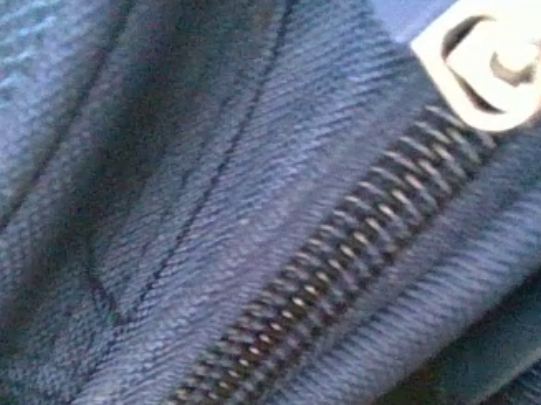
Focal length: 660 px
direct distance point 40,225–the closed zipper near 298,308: 3 cm
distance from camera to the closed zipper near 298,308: 6 cm
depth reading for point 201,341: 7 cm
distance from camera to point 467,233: 6 cm
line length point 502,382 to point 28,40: 6 cm
